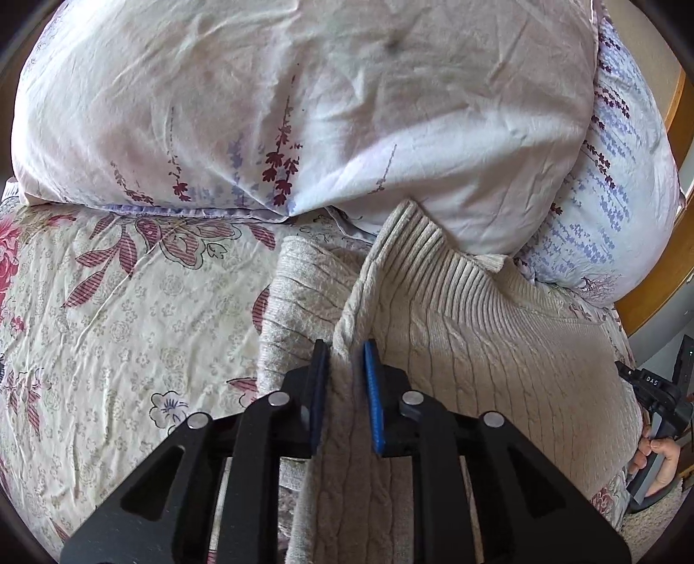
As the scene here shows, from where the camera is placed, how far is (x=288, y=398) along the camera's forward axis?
0.244ft

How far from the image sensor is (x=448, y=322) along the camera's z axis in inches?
6.54

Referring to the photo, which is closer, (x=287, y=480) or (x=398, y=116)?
(x=287, y=480)

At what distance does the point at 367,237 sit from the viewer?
0.201 meters

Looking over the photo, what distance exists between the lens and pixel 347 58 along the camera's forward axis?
8.6cm

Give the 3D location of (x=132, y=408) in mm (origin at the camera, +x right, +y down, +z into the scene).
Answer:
(-98, 58, 83)

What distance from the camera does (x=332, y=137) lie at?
118 millimetres

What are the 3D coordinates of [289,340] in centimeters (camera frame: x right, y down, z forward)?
(-2.4, 2.5, 11.2)

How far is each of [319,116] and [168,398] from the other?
0.150m

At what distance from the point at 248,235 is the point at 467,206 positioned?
0.142m

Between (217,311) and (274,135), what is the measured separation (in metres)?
0.095

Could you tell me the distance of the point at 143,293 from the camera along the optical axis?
0.117 m

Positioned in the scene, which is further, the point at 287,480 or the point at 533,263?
the point at 533,263

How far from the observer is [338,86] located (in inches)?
3.82

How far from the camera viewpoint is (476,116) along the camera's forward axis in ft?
0.365

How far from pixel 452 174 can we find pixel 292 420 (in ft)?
0.449

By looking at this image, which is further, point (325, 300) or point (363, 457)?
point (325, 300)
